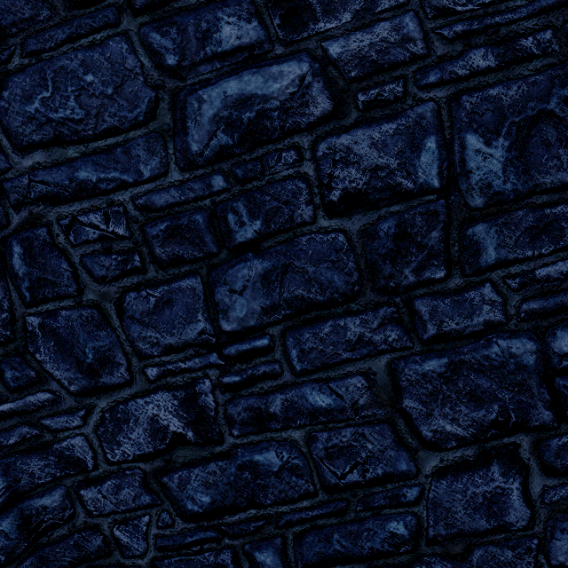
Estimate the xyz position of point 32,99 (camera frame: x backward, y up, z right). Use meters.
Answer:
(-2.11, 1.37, -1.87)

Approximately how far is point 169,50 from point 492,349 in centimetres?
319

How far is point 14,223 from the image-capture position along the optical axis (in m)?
2.25

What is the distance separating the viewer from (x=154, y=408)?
237cm

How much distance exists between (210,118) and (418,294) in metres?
1.98

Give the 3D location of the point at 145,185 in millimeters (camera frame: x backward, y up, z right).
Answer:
(-2139, 745, -1046)

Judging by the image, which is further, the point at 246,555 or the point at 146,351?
the point at 246,555

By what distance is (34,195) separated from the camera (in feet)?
7.23

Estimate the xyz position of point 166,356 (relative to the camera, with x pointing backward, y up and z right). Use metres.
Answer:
(-2.30, -0.59, -0.95)

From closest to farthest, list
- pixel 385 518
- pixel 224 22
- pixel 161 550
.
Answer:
pixel 224 22, pixel 385 518, pixel 161 550

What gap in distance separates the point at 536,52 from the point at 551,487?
3.16m

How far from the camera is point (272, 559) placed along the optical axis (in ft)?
8.14

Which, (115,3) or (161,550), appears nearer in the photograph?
(115,3)

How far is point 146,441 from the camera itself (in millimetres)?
2414

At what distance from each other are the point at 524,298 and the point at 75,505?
410 centimetres

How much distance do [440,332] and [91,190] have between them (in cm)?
286

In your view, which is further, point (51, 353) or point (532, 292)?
point (51, 353)

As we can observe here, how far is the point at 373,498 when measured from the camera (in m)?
2.34

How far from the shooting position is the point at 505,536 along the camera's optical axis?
7.57 feet

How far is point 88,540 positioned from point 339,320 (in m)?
3.04

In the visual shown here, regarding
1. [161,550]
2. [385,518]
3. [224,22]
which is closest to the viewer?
[224,22]

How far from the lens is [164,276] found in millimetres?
2219

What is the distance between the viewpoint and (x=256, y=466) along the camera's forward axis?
7.79 ft
